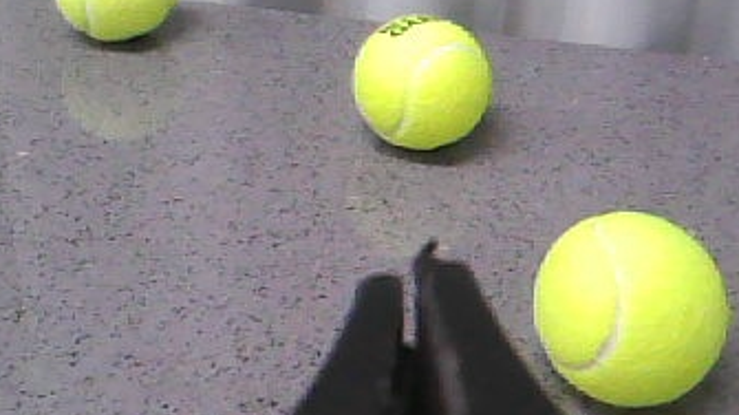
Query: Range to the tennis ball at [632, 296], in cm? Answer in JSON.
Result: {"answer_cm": 35.6}
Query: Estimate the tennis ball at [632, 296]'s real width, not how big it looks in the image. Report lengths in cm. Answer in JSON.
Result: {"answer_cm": 6.5}
